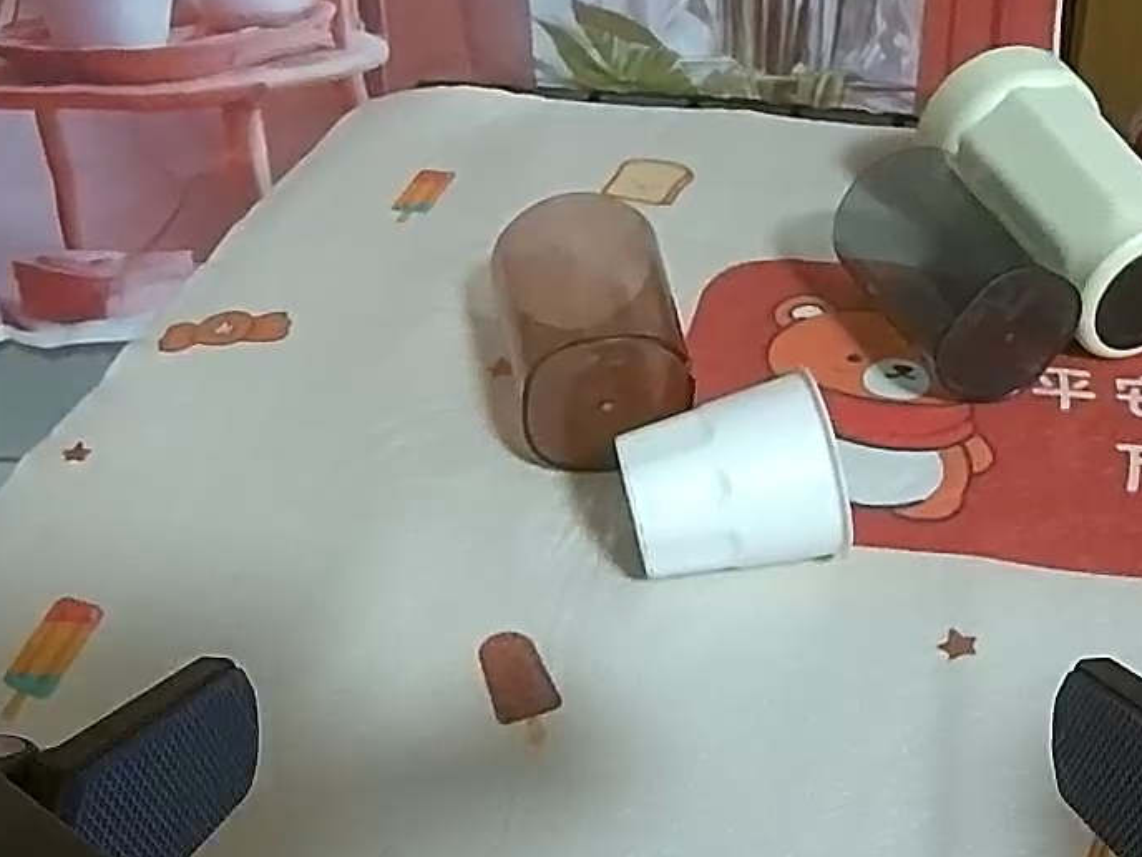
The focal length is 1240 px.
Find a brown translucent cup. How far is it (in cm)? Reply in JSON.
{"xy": [583, 289], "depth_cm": 43.8}
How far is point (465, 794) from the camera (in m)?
0.34
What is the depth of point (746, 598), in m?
0.40
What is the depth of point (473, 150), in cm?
65.7
